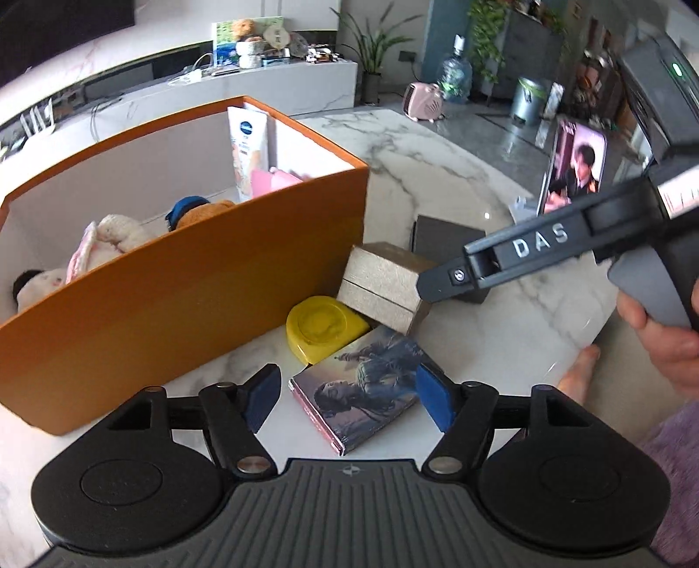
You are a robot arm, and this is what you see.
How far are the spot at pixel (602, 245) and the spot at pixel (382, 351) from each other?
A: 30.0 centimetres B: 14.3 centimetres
B
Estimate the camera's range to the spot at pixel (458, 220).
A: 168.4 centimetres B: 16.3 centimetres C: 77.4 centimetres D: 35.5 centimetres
D
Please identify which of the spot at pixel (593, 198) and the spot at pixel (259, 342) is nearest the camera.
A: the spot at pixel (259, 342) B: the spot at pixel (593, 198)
B
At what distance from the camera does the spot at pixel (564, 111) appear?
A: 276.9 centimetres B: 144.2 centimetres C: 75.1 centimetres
A
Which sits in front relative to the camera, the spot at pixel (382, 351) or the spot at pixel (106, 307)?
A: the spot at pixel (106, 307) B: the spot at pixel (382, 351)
A
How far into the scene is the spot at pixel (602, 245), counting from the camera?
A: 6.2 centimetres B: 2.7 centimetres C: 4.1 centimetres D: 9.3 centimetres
D
